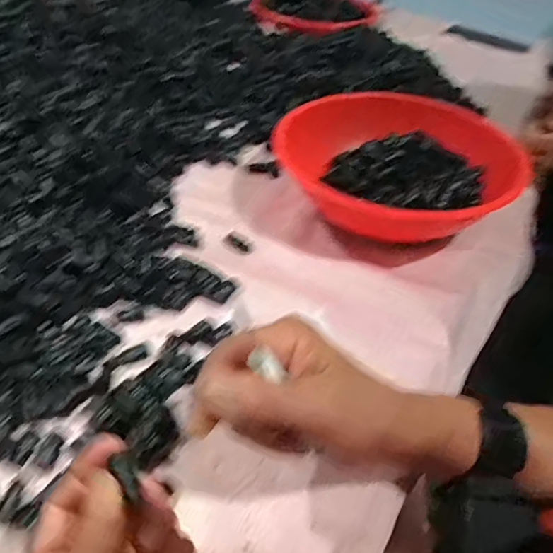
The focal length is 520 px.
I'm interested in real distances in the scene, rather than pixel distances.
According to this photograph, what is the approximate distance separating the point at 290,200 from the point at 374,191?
0.291ft

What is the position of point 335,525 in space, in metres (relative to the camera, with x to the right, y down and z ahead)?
(0.037, 0.155, 0.323)

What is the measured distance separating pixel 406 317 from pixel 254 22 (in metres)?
0.729

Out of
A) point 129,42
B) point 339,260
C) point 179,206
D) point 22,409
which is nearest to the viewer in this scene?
point 22,409

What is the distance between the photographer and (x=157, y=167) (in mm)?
583

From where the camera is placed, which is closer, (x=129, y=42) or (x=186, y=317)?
(x=186, y=317)

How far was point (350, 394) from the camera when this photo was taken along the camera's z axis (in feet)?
0.893

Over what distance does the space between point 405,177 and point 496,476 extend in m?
0.306

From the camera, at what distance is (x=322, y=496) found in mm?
334

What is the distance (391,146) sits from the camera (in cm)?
56.2

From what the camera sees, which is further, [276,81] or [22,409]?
[276,81]

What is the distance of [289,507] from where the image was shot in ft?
1.078

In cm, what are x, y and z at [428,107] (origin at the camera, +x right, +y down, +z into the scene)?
(17.6, -19.6, 60.2)

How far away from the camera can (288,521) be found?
1.055 ft

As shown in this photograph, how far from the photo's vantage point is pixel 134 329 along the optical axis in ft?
1.398

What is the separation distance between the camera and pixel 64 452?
1.129 feet

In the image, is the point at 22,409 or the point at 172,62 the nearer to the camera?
the point at 22,409

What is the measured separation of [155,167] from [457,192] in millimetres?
324

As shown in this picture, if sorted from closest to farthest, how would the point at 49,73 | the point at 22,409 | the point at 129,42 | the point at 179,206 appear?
the point at 22,409
the point at 179,206
the point at 49,73
the point at 129,42

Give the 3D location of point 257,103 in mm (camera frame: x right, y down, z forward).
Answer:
(-25, -233, 699)

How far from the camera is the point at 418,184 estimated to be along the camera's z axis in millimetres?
525

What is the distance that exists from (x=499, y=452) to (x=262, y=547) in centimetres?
15.8

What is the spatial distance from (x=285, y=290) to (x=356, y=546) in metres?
0.217
